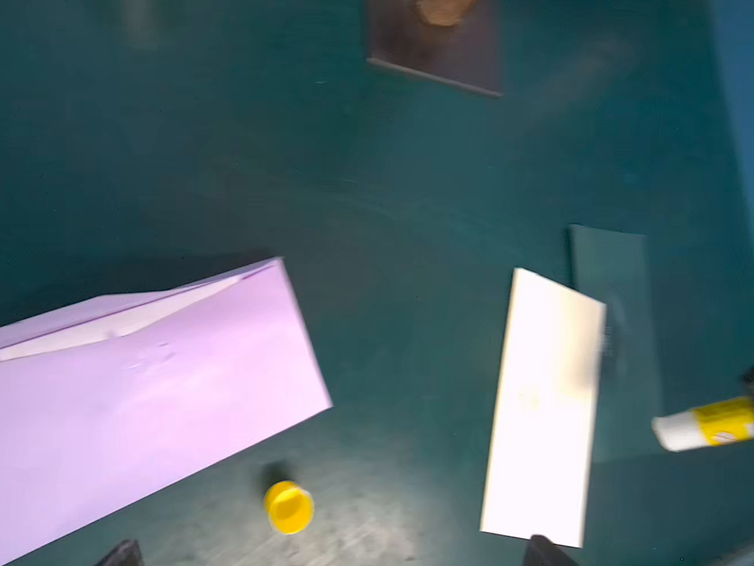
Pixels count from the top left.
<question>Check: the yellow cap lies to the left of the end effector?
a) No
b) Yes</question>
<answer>b) Yes</answer>
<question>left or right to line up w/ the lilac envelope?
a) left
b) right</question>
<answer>a) left</answer>
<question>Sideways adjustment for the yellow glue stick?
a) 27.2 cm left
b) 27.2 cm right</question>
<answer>b) 27.2 cm right</answer>
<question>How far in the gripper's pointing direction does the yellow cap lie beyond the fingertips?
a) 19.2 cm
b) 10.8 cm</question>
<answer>b) 10.8 cm</answer>
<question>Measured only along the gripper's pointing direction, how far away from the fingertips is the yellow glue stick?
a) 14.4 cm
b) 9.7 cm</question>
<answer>a) 14.4 cm</answer>
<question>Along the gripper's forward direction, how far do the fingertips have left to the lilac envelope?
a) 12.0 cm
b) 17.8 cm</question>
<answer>a) 12.0 cm</answer>
